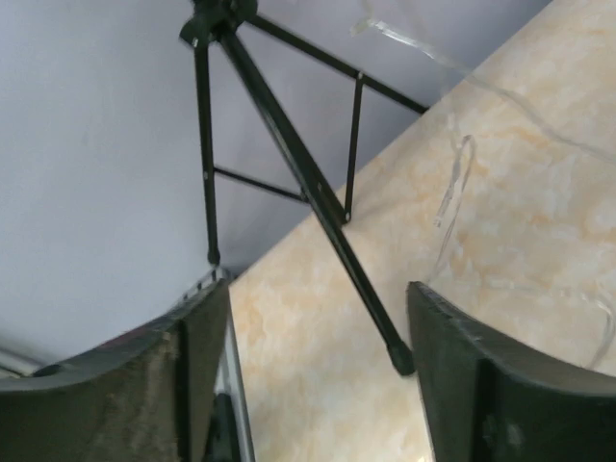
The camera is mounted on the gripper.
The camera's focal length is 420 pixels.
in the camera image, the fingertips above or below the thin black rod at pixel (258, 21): below
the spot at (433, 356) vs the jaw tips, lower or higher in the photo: lower
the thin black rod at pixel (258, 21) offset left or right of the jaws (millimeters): left by 56
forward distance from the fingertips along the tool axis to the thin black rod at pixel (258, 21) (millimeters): 292
